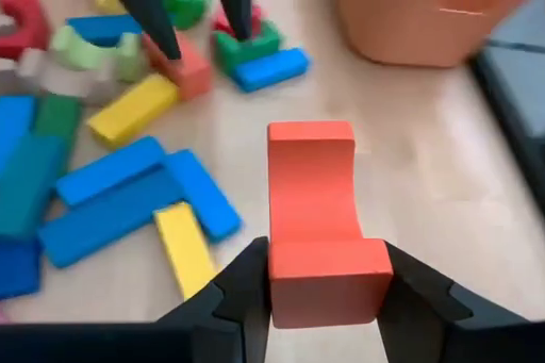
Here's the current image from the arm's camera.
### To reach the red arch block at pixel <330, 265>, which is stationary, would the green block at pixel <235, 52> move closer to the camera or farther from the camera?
closer

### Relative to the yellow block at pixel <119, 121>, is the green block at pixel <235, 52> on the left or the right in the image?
right

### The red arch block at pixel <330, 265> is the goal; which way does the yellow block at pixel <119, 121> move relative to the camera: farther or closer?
closer

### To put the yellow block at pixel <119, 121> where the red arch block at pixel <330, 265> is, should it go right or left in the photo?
right

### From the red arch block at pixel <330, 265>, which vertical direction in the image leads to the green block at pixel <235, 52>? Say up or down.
up

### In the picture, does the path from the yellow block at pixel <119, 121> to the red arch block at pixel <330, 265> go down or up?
down

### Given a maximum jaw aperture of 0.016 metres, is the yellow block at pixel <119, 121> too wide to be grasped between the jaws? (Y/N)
Y

